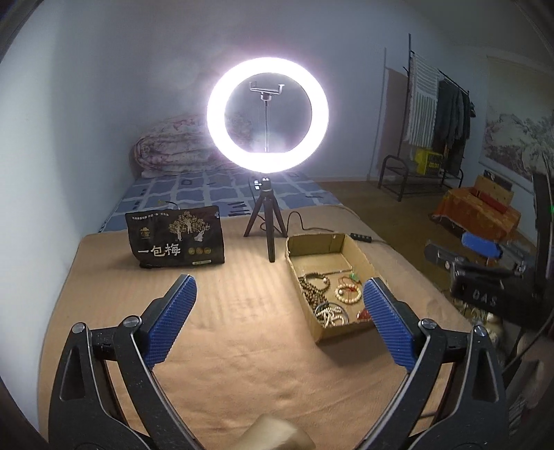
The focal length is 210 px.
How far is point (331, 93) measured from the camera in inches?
64.08

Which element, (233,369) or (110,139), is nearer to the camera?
(233,369)

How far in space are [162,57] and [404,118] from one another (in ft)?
6.803

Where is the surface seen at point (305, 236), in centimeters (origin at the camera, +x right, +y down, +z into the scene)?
(6.9, 4.5, 52.4)

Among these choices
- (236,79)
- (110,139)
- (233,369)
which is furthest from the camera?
(110,139)

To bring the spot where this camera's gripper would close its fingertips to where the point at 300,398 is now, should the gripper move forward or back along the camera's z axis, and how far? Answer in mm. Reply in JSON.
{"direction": "forward", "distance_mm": 106}

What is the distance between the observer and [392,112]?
6.201 ft

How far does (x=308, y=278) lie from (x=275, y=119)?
1.485m

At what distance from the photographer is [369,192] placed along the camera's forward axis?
6.277 feet

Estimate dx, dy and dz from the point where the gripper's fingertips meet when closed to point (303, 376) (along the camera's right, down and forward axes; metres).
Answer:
(0.042, 0.218, 0.142)

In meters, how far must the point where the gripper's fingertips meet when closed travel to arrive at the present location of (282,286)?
0.343

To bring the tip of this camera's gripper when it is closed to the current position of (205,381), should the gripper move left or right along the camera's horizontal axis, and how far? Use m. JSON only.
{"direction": "left", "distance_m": 0.114}

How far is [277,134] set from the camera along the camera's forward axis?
44.3cm

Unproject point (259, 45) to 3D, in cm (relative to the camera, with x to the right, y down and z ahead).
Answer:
(-13.8, -132.6, 123.9)

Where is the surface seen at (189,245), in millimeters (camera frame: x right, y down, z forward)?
(-207, 64, 466)

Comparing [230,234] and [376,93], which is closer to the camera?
[230,234]

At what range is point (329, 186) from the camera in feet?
6.511

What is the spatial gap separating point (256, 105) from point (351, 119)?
94.3cm

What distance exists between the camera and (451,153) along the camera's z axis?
1775 mm

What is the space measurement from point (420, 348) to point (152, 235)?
1.690ft

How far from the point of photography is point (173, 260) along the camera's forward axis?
1.524ft

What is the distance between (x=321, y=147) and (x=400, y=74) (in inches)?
53.47

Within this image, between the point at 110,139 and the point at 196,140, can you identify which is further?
the point at 196,140

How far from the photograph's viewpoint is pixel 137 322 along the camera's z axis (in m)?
0.068

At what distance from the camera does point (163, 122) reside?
3.275 feet

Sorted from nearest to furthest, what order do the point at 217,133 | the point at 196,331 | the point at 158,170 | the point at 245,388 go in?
1. the point at 245,388
2. the point at 196,331
3. the point at 217,133
4. the point at 158,170

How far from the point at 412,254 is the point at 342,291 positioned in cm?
95.1
